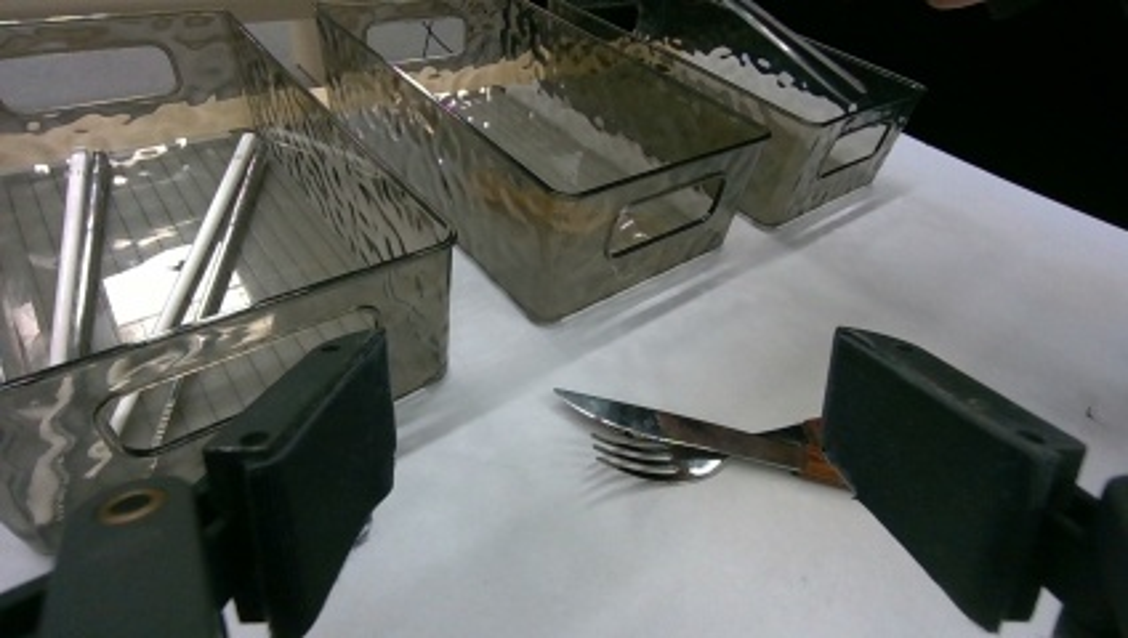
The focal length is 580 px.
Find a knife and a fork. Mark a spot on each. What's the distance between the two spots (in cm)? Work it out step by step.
Knife: pixel (786, 447), depth ≈ 24.5 cm
Fork: pixel (661, 461), depth ≈ 23.8 cm
Offset across the image ≈ 5.5 cm
Depth offset = 24.5 - 23.8 = 0.7 cm
Distance = sqrt(offset across the image^2 + depth offset^2) = sqrt(5.5^2 + 0.7^2) = 5.5 cm
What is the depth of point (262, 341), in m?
0.18
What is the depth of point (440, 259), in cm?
20.8
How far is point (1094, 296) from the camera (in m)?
0.39
